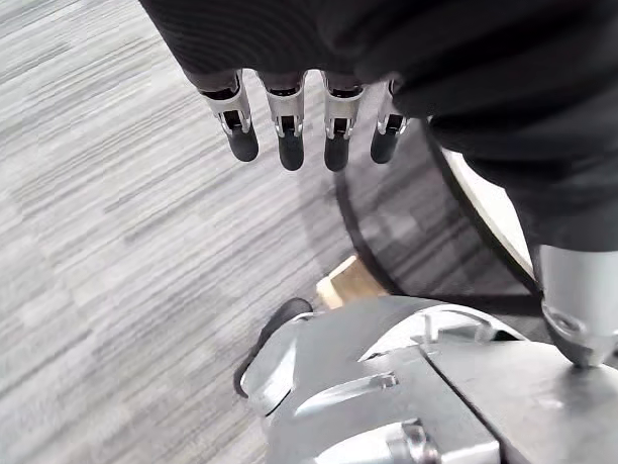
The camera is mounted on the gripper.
3D dist pixel (x=207, y=241) to the floor at (x=111, y=244): 16.3 cm
pixel (x=100, y=291) distance from lens: 53.1 cm
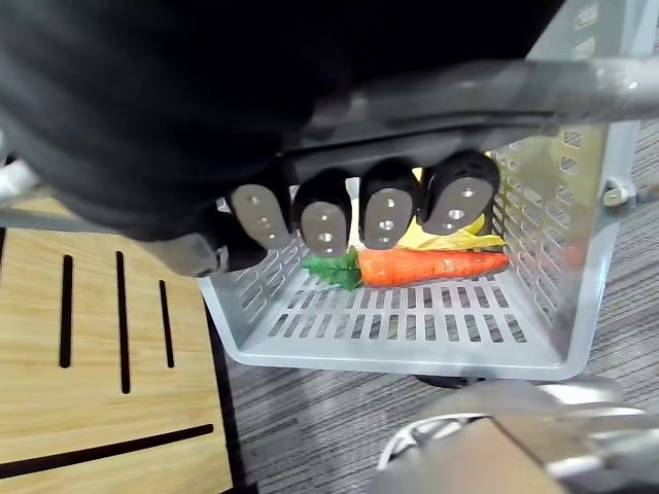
3D dist the pale slotted basket at (x=412, y=351) to the carrot at (x=434, y=267): 10.9 cm
the pale slotted basket at (x=412, y=351) distance from lens: 26.0 cm
